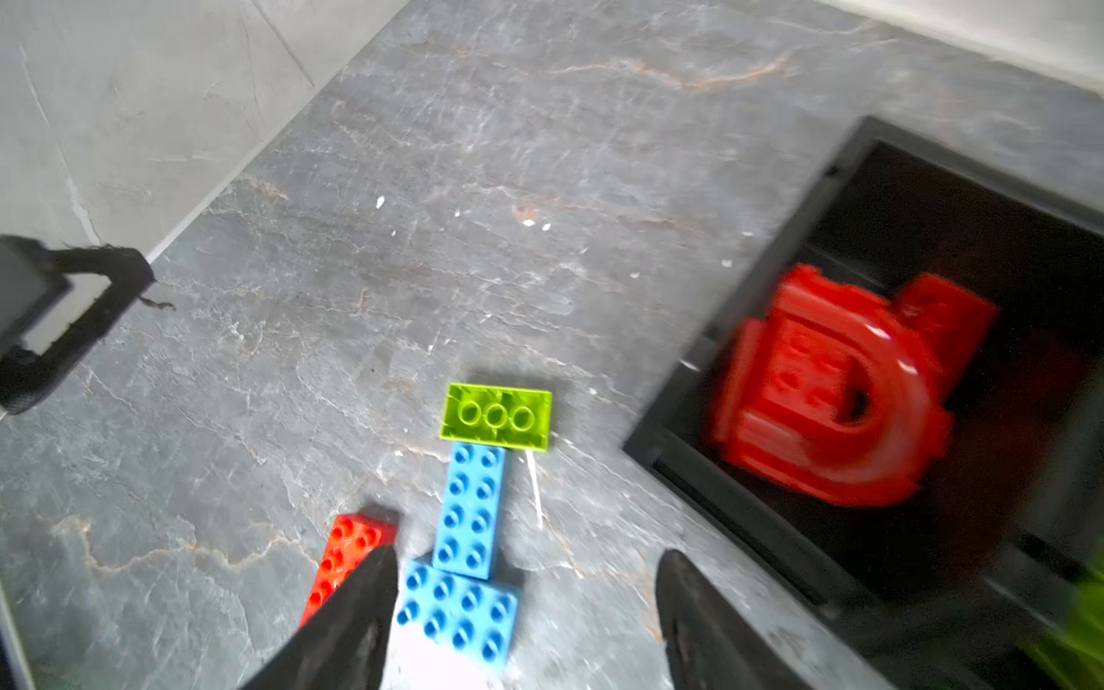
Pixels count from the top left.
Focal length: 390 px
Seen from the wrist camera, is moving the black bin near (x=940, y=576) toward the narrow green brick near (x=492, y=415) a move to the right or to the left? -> left
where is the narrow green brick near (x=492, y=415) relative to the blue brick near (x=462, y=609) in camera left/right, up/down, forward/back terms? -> right: 13 millimeters / up: 89 millimeters / forward: 31 millimeters
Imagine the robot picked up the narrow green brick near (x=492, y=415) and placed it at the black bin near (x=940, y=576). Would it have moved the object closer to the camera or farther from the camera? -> closer
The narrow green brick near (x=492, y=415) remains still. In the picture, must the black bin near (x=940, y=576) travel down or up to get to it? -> up
